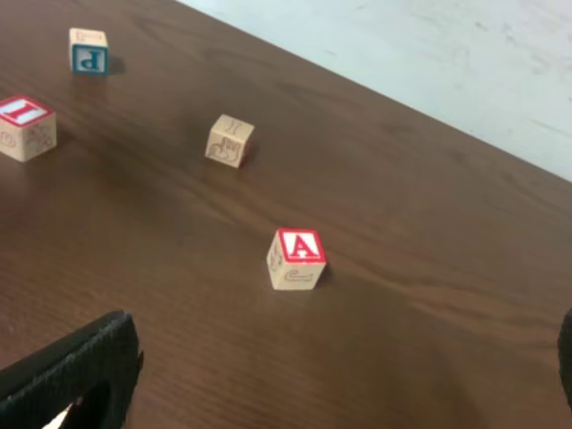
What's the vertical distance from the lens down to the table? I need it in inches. about 9.5 inches
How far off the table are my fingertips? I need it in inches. about 6.3 inches
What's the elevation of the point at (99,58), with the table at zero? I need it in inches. about 0.7 inches
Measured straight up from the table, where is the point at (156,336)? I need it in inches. about 0.0 inches
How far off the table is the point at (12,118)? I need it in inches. about 1.2 inches
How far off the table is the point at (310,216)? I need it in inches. about 0.0 inches
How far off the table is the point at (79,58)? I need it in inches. about 0.6 inches
